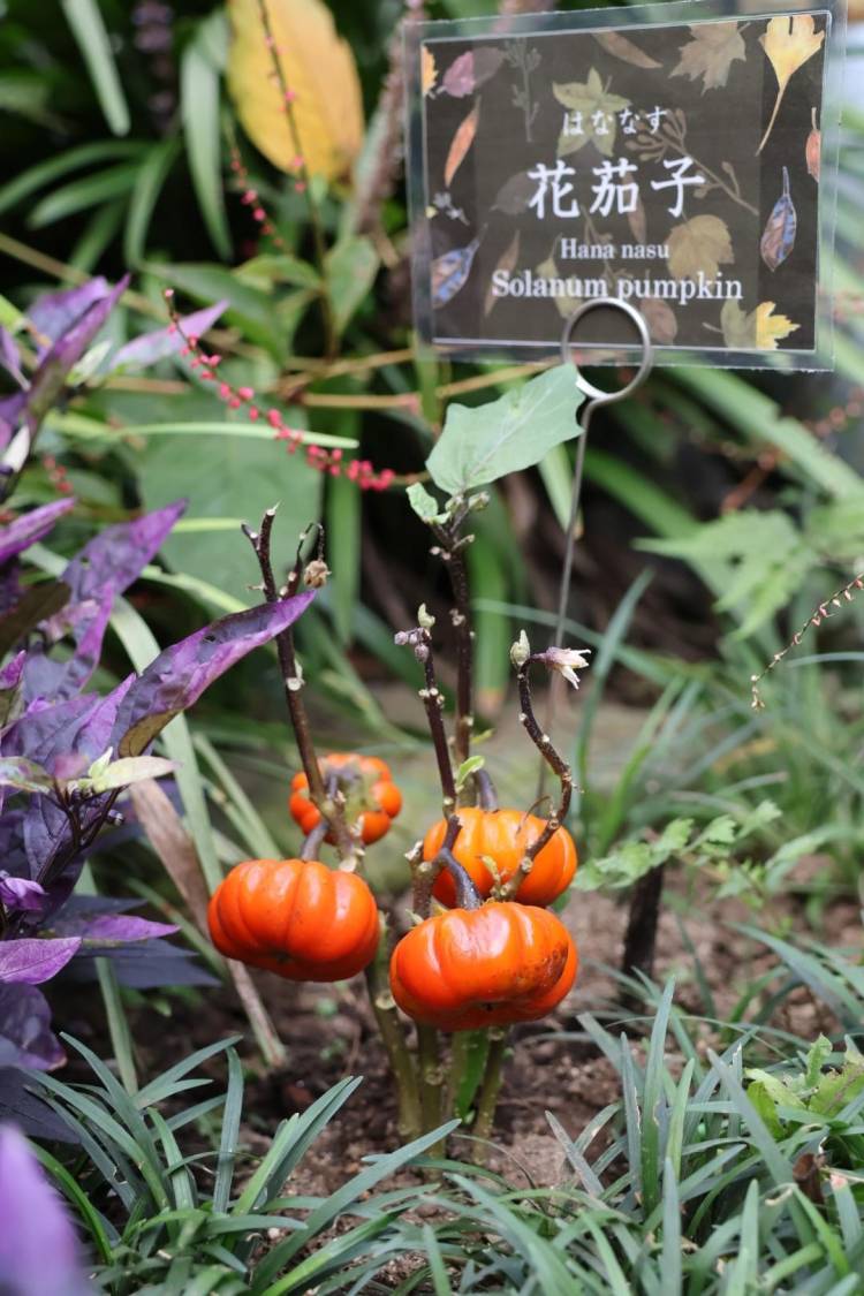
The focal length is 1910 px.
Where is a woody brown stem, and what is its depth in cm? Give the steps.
Pixel: (294, 694)
Edge pixels: (266, 512), (349, 870)
Size in pixels = √((349 − 266)² + (870 − 512)²) = 367 px
True size ≈ 10.1 cm
Distance from the camera = focal length × true size ÷ size in pixels = 1910 × 10.1 ÷ 367 = 52.6 cm
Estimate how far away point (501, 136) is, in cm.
59.7
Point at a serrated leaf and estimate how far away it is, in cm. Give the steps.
Pixel: (506, 432)
Edge pixels: (431, 476), (578, 389)
Size in pixels = √((578 − 431)² + (476 − 389)²) = 171 px
True size ≈ 4.7 cm
Distance from the camera = focal length × true size ÷ size in pixels = 1910 × 4.7 ÷ 171 = 52.5 cm
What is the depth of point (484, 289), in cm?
61.0
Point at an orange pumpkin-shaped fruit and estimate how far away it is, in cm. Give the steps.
Pixel: (483, 967)
Edge pixels: (391, 982), (575, 952)
Size in pixels = √((575 − 391)² + (982 − 952)²) = 186 px
True size ≈ 4.8 cm
Distance from the camera = focal length × true size ÷ size in pixels = 1910 × 4.8 ÷ 186 = 49.3 cm
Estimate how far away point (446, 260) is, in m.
0.616
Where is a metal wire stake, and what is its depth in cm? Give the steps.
Pixel: (581, 453)
Edge pixels: (538, 795), (615, 297)
Size in pixels = √((615 − 538)² + (795 − 297)²) = 504 px
True size ≈ 15.2 cm
Distance from the camera = focal length × true size ÷ size in pixels = 1910 × 15.2 ÷ 504 = 57.6 cm
